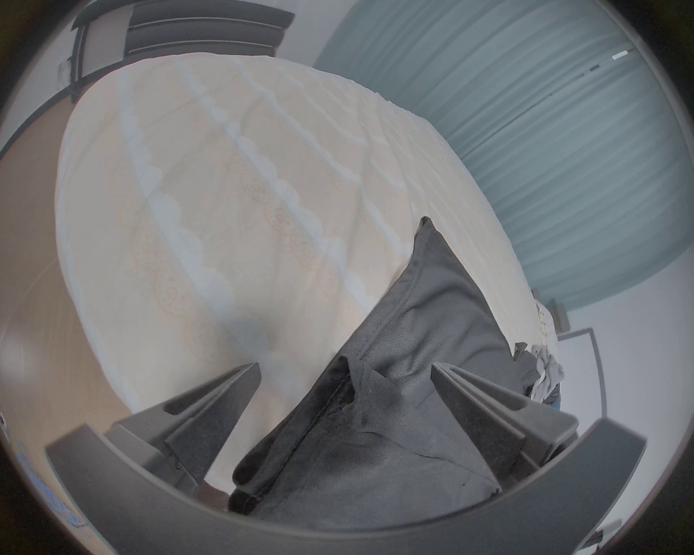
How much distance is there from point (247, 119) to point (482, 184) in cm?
153.7

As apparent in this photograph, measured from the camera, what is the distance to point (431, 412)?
13.1 cm

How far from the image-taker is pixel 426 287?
0.17m

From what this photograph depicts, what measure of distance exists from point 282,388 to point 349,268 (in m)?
0.09

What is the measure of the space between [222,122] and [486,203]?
3.616ft

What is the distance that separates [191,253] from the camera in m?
0.08

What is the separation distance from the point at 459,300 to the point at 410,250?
94 millimetres

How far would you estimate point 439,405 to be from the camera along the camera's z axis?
0.14 m

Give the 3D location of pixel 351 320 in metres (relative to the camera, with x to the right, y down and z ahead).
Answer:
(0.004, 0.029, 0.126)

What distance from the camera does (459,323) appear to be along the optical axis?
0.629 ft

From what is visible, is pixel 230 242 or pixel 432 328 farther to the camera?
pixel 432 328

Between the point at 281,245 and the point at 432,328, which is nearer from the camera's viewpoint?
the point at 281,245

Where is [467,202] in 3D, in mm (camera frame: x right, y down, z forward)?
(355, -222, 467)

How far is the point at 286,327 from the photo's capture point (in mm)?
100

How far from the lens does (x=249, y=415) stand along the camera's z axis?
0.07m

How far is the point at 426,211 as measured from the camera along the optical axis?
0.25m

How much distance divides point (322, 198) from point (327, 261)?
0.184 ft

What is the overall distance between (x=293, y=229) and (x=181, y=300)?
3.09 inches

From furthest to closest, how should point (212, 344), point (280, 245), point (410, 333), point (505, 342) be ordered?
point (505, 342) → point (410, 333) → point (280, 245) → point (212, 344)

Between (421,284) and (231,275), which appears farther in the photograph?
(421,284)

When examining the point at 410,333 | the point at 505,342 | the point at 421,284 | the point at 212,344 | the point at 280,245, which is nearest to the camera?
the point at 212,344

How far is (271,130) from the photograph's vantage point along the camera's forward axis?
5.58 inches

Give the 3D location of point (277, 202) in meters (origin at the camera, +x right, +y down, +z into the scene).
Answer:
(-0.047, -0.052, 0.121)
